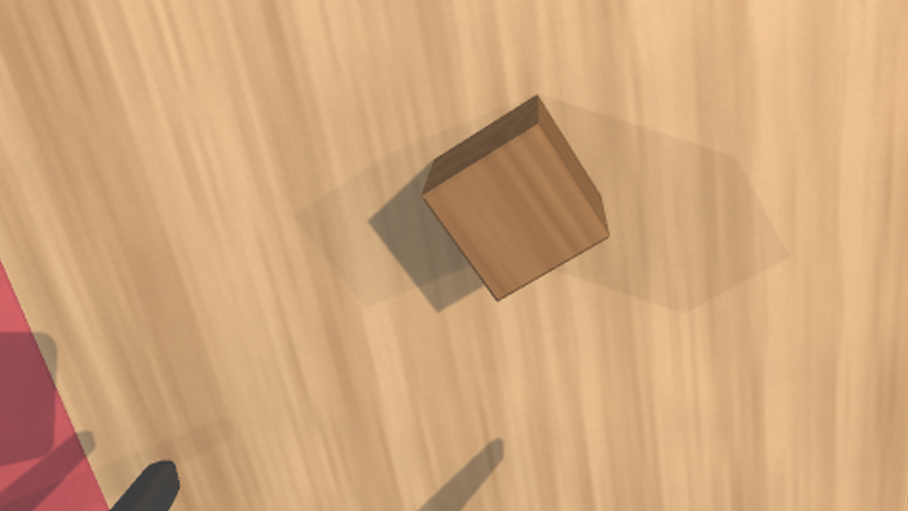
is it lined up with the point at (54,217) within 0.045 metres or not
no
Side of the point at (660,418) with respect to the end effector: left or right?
right
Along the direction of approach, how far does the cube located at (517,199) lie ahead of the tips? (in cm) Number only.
7
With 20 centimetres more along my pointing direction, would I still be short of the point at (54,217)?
no
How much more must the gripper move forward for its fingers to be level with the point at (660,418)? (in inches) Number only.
4
